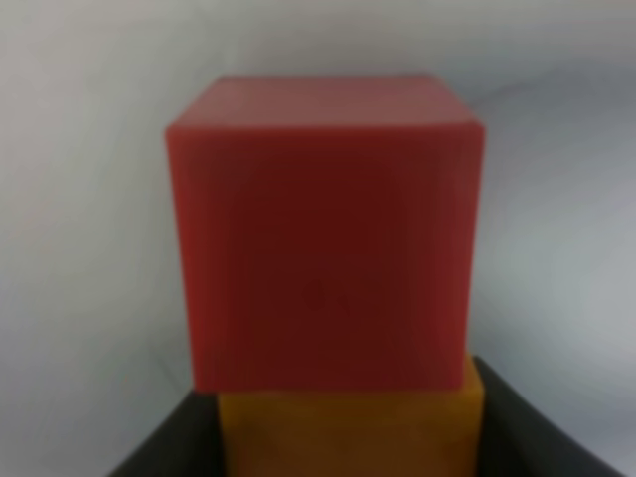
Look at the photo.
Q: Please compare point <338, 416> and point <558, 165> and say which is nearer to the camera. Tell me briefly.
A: Going with point <338, 416>.
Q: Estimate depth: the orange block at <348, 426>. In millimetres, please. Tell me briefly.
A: Roughly 99 millimetres.
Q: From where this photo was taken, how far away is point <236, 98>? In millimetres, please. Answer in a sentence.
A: It's roughly 91 millimetres from the lens.
